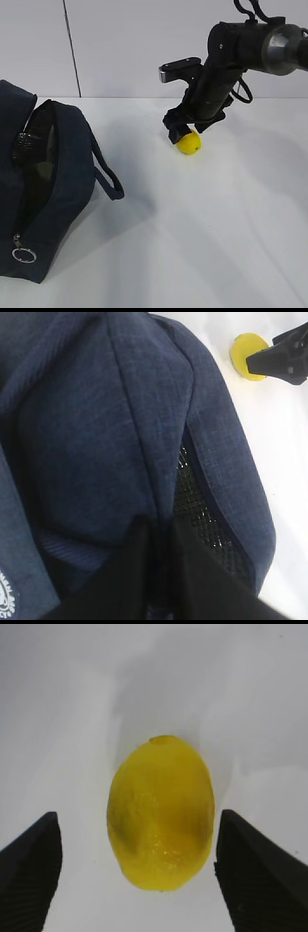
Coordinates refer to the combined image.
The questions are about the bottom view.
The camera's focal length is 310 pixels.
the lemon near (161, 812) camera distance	11 centimetres
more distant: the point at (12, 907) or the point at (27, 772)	the point at (27, 772)
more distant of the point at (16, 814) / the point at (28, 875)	the point at (16, 814)
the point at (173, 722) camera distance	17 centimetres
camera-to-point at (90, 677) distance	16 centimetres
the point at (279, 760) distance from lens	17 centimetres
